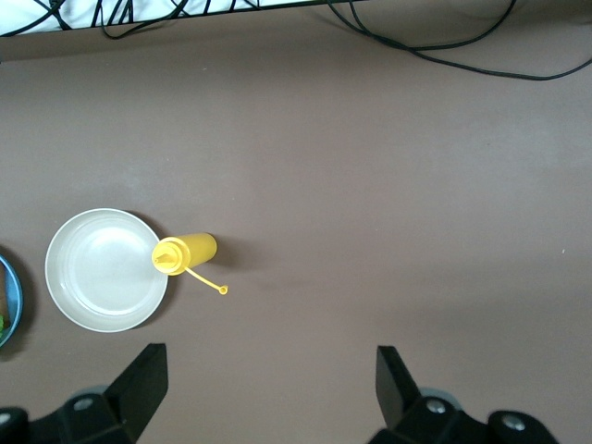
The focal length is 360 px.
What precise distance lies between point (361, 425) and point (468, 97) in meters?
0.557

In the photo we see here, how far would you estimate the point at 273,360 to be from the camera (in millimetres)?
586

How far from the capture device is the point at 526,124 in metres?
0.560

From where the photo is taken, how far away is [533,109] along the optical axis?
0.559m

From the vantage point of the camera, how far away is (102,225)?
57.5 centimetres

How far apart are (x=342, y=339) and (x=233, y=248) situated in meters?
0.230

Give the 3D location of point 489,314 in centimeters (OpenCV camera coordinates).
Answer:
(30.9, 14.6, 57.3)

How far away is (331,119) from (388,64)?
0.412 ft

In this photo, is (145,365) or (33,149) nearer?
(145,365)

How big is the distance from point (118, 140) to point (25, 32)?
22.9 centimetres

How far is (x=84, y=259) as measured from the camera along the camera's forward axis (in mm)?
581

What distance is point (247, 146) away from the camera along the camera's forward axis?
573 mm

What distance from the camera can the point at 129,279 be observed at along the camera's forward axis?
0.581 meters

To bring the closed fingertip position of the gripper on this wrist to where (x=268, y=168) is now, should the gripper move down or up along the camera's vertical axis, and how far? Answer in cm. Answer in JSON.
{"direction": "up", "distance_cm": 14.7}

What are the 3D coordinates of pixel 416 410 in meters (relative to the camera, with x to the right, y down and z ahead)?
(0.034, 0.054, 0.103)

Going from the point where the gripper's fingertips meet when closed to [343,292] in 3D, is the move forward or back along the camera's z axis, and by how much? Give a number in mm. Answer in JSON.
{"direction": "forward", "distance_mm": 414}

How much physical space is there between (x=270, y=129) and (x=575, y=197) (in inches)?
19.56

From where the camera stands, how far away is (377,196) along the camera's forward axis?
570mm

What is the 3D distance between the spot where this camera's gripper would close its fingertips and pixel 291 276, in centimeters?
41.6

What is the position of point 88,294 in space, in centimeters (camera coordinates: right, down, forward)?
(-34.4, 11.7, 58.3)

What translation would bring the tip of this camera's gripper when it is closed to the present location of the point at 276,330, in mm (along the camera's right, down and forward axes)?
(-25, 115, 420)

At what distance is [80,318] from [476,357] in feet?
2.110

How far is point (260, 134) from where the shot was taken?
57.2 centimetres
